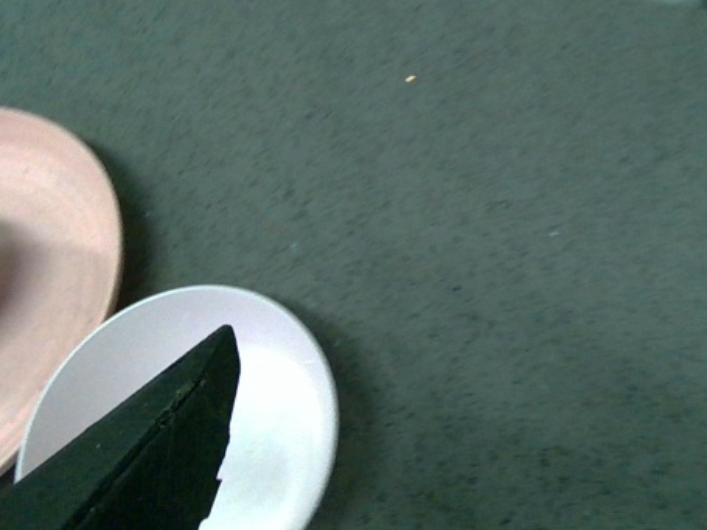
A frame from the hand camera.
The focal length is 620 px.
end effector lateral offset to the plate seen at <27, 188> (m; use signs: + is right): -0.257
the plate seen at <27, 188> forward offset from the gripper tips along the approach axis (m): 0.255
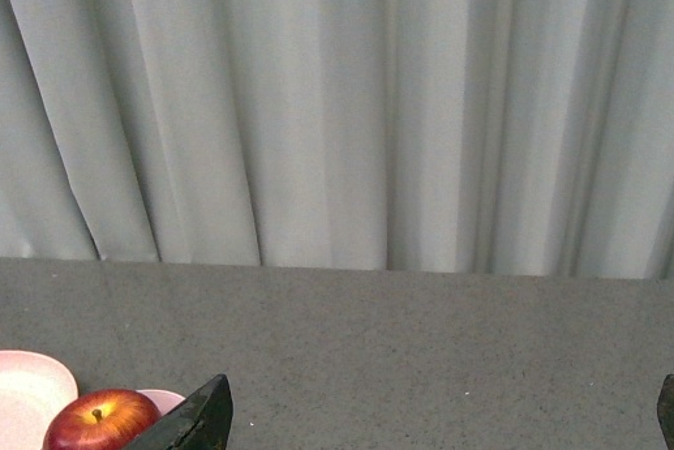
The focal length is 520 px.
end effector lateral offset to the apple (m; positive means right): -0.214
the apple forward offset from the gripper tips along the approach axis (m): 0.186
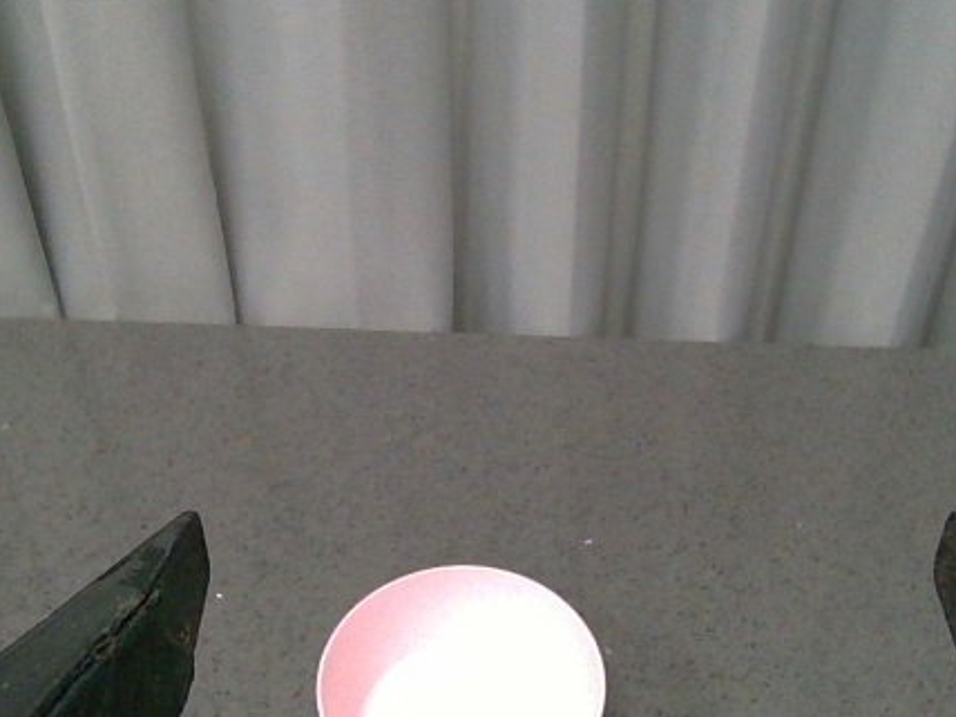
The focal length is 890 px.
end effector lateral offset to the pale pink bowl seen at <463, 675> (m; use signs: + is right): -0.018
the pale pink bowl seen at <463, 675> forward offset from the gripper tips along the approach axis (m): 0.218
